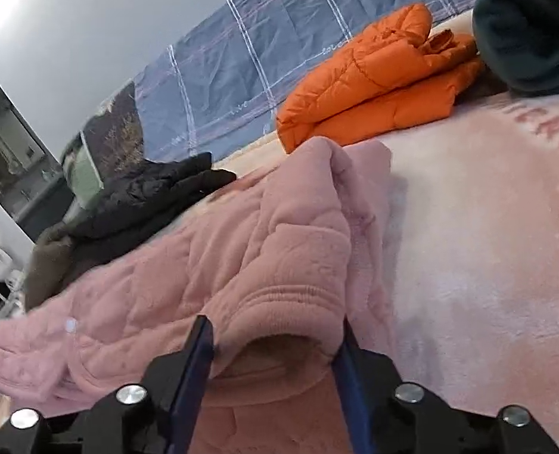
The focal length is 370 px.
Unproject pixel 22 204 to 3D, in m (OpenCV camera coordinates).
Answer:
(-2.675, -0.253, 3.205)

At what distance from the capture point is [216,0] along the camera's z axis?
47.06 inches

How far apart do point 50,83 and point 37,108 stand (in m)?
0.221

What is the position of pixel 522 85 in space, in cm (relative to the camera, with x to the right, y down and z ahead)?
(22.1, -13.0, 26.6)

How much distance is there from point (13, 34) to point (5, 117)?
87.02 inches

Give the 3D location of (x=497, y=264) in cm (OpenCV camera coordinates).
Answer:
(11.7, 2.0, 17.5)

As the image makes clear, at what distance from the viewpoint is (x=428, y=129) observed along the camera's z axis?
1.086ft

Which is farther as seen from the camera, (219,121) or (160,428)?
(219,121)

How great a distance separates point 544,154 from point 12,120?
443.6 cm

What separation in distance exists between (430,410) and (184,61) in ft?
4.585

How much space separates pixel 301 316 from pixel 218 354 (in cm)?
2.8

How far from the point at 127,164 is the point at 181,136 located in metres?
0.379

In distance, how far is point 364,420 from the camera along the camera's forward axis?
7.3cm

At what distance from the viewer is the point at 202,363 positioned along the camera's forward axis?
97mm

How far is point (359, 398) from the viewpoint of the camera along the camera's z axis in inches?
3.17

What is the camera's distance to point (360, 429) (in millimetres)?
73

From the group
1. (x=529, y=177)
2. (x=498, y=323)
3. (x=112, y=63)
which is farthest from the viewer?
(x=112, y=63)

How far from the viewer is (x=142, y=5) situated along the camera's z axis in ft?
4.172

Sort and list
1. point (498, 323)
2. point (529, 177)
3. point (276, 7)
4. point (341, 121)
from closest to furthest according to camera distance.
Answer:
1. point (498, 323)
2. point (529, 177)
3. point (341, 121)
4. point (276, 7)

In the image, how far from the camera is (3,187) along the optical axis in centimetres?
311.6

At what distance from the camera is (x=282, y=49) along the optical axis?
1.065m

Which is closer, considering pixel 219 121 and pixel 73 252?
pixel 73 252
